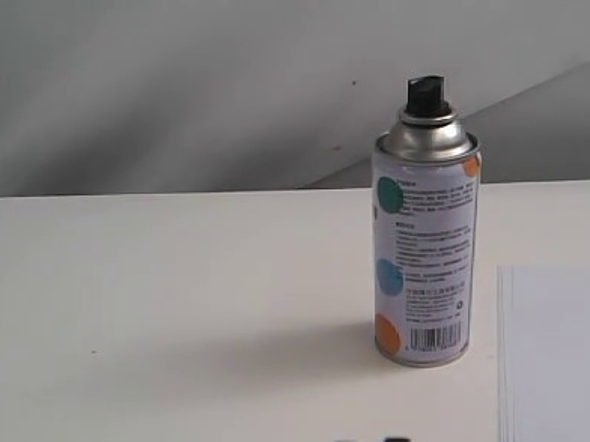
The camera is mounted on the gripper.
Could a parallel gripper set to 3 centimeters close around the spray can near (425, 163)?
Answer: Nope.
How long is the spray can near (425, 163), measured along its longest visible side?
Answer: ~16.8 centimeters.
What is the true 3D distance from the spray can near (425, 163) to the nozzle near (425, 92)?
Answer: ~3.7 centimeters.
I'd like the distance from the camera to the nozzle near (425, 92).
Answer: ~38.1 centimeters.
